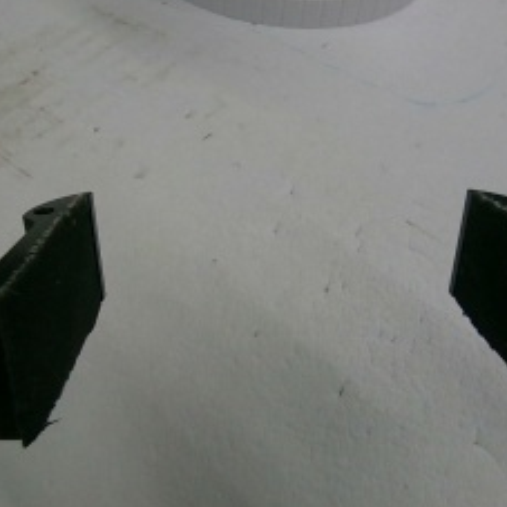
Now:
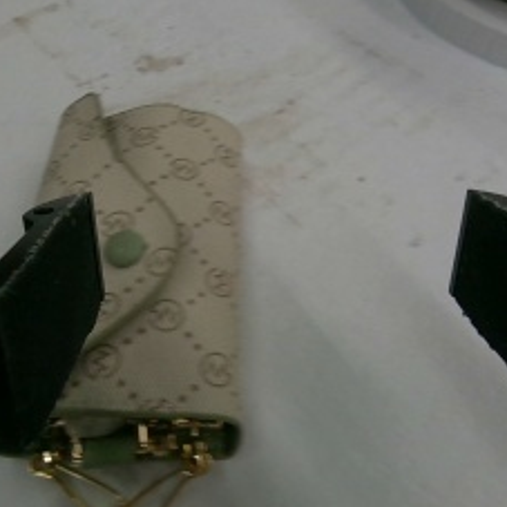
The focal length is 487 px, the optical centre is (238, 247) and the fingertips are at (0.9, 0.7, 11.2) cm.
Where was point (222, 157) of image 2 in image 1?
out of view
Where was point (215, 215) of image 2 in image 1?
out of view
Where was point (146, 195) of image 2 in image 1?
out of view
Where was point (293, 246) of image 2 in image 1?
[22, 195]
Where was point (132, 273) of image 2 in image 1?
out of view
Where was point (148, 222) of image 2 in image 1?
out of view
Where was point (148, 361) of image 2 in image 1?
out of view
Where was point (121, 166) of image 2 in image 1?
out of view
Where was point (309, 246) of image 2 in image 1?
[38, 193]
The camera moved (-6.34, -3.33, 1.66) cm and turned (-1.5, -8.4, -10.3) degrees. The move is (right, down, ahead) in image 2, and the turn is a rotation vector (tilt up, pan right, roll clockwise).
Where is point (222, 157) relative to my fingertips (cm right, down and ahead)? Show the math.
In image 1: out of view, so can't triangulate
Depth by eye ~ 15.6 cm
Right of the camera = (x - centre x) * depth / focal length = (222 - 238) * 15.6 / 487 = -0.5 cm
Down from the camera = (y - centre y) * depth / focal length = (157 - 247) * 15.6 / 487 = -2.9 cm
Offset = (right, down, depth) - fingertips = (-0.5, -2.9, 15.6) - (0.9, 0.7, 11.2) = (-1.4, -3.6, 4.4) cm
Between the fingers? no
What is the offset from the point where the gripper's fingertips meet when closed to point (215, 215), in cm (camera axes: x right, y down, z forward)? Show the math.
In image 1: out of view, so can't triangulate
Depth by eye ~ 14.2 cm
Right of the camera = (x - centre x) * depth / focal length = (215 - 238) * 14.2 / 487 = -0.7 cm
Down from the camera = (y - centre y) * depth / focal length = (215 - 247) * 14.2 / 487 = -0.9 cm
Offset = (right, down, depth) - fingertips = (-0.7, -0.9, 14.2) - (0.9, 0.7, 11.2) = (-1.6, -1.6, 3.0) cm
Between the fingers? no
